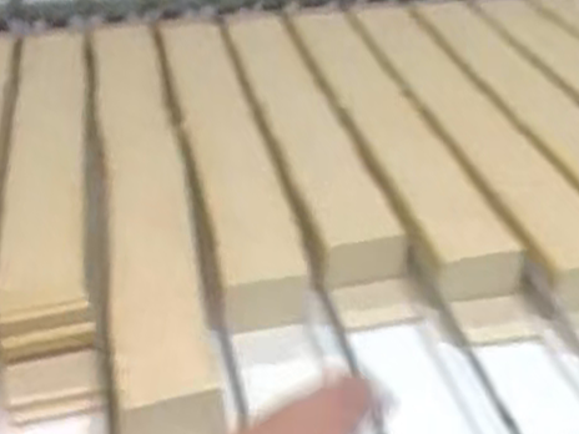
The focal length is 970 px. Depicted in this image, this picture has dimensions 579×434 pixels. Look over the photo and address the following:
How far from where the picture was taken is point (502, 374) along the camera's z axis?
2.773 feet

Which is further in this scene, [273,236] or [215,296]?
[273,236]

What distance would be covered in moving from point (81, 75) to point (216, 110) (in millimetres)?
195

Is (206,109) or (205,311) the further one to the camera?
(206,109)

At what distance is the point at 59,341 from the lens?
0.806 meters

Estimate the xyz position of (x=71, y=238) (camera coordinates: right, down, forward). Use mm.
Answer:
(-211, 21, 934)

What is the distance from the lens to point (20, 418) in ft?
2.518

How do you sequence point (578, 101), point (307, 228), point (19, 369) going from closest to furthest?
point (19, 369) → point (307, 228) → point (578, 101)

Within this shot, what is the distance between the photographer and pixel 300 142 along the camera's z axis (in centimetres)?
106.1

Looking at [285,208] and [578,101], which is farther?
[578,101]

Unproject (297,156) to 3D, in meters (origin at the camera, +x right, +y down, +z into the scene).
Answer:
(0.009, -0.066, 1.054)

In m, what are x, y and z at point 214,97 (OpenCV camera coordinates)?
(-0.090, -0.143, 1.159)

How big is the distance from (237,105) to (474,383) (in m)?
0.455

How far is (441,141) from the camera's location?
1156 mm

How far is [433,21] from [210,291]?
69.1cm

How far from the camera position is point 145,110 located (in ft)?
3.695

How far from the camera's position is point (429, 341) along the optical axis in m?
0.854

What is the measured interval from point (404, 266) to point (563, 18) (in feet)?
2.259

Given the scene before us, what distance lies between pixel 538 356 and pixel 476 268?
98 mm

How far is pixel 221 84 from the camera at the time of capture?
3.853 feet

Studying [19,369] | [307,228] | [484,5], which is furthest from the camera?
[484,5]

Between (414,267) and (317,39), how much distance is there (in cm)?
47.4

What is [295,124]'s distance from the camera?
1.079 m
